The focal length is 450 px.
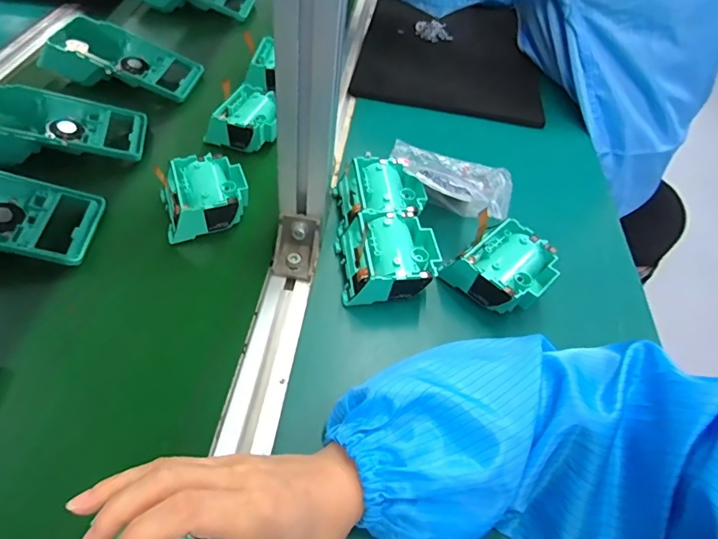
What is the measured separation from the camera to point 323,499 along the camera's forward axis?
23.3 centimetres

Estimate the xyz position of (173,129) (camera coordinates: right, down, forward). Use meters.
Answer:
(-0.218, -0.164, 0.519)

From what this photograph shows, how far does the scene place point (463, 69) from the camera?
0.644 meters

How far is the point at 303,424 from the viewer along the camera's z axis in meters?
0.324

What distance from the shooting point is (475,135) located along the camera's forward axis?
1.878ft

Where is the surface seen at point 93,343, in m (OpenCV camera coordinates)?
(-0.216, 0.060, 0.354)

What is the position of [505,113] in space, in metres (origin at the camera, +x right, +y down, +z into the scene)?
(0.187, -0.201, 0.602)

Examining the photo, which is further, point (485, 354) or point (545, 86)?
point (545, 86)

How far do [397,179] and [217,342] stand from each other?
0.227 meters

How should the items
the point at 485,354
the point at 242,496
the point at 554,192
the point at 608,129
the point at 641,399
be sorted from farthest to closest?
the point at 608,129 > the point at 554,192 > the point at 485,354 > the point at 641,399 > the point at 242,496

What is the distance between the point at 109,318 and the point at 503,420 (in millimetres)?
313

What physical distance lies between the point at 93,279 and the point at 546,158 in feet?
1.653

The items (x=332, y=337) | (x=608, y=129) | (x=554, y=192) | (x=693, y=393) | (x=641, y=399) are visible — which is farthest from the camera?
(x=608, y=129)

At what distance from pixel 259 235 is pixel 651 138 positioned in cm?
52.1

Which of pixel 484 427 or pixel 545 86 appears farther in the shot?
pixel 545 86

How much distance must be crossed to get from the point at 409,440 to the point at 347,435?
36mm

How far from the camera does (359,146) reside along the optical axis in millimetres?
528

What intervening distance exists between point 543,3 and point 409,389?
569mm

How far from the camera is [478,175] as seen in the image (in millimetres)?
508

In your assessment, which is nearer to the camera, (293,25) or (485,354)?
(293,25)

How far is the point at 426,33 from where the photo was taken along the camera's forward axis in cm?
71.3

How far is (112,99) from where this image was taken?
1.831 feet

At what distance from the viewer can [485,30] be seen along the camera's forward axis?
70.7 cm
